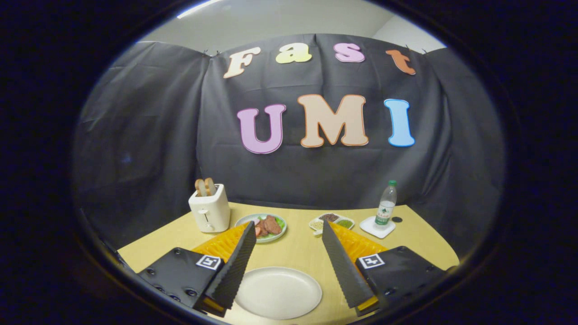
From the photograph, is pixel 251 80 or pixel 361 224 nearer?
pixel 361 224

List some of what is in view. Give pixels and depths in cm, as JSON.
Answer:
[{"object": "white coaster", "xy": [376, 227], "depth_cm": 46.6}]

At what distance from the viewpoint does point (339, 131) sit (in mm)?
706

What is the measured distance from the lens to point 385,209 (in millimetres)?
440

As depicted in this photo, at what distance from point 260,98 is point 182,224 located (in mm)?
862

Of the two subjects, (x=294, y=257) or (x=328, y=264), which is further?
(x=294, y=257)

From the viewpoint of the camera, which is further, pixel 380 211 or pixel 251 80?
pixel 251 80

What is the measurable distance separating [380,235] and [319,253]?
23.7cm

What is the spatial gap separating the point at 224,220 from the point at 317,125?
661 millimetres

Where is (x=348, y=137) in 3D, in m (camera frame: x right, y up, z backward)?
(0.289, 0.181, -0.700)

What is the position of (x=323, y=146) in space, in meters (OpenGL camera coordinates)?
(0.161, 0.126, -0.737)

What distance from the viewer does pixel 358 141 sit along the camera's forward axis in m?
0.693

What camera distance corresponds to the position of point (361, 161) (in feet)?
2.331

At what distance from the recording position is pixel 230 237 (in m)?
0.105

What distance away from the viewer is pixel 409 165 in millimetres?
649

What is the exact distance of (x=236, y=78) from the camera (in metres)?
0.756

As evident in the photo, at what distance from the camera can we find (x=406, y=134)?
628mm

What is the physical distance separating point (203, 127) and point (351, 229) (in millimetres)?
1099
